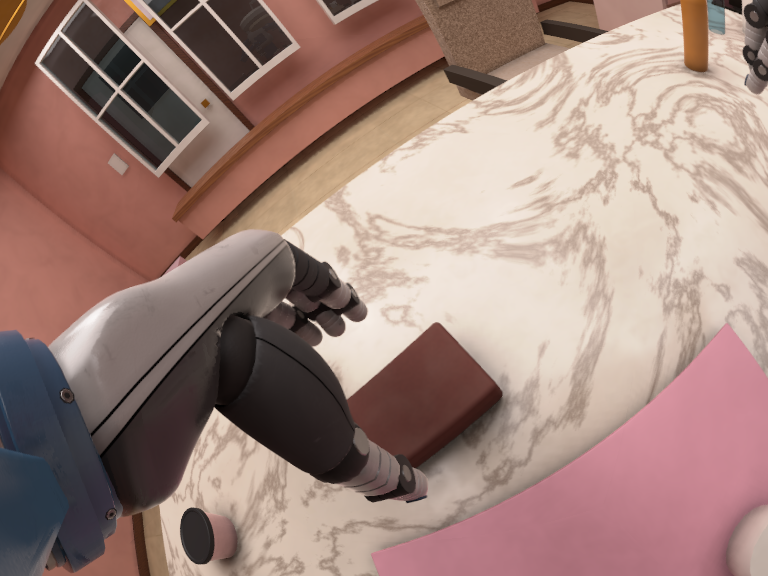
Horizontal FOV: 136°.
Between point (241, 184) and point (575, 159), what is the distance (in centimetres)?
281.9

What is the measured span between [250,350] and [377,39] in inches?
124.32

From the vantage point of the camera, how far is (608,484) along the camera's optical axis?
0.196m

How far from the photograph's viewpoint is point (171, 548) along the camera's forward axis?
396 millimetres

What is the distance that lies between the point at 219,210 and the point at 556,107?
9.607ft

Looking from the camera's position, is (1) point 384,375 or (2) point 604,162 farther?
(2) point 604,162

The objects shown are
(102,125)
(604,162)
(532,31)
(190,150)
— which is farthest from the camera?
(190,150)

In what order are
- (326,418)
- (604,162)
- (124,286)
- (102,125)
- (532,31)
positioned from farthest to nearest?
1. (124,286)
2. (102,125)
3. (532,31)
4. (604,162)
5. (326,418)

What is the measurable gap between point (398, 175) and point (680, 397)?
1.828 ft

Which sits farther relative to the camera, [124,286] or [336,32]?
[124,286]

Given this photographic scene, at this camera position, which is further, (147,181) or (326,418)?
(147,181)

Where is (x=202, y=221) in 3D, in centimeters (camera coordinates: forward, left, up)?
(270.2, 172.8, 63.3)

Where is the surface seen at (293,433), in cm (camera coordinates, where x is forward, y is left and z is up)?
(10.1, 3.1, -5.0)

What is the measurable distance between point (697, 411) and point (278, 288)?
1.149 ft

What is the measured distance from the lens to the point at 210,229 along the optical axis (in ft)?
9.160

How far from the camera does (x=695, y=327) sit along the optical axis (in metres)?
0.223

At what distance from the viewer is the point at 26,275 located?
1.630 metres

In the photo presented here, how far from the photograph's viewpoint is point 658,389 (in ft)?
0.732

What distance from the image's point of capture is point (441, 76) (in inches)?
96.51

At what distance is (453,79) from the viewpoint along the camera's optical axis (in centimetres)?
111.9

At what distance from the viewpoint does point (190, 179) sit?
2.711 meters

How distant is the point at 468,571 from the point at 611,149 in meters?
0.569

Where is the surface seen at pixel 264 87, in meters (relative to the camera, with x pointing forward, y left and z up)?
(2.416, 1.089, 1.828)
